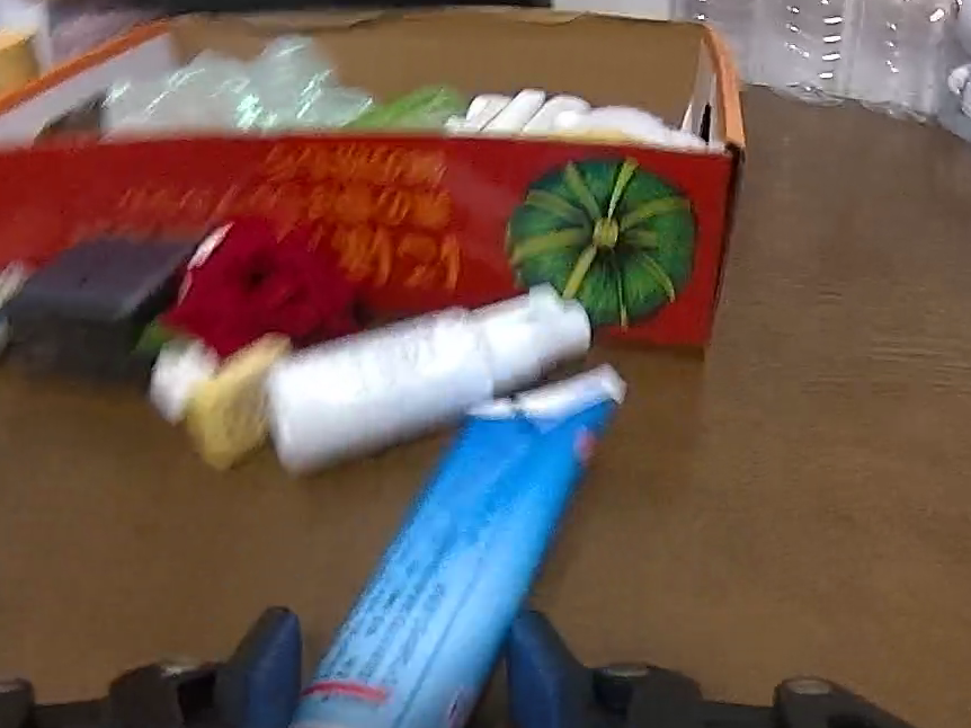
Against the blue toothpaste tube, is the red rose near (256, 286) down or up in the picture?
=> Up
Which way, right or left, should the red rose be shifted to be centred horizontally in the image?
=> Right
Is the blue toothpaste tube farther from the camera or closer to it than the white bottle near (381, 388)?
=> Closer
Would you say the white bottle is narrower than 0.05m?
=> Yes
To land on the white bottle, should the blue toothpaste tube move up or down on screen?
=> Up
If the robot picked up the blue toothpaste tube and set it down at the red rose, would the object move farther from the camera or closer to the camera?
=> Farther
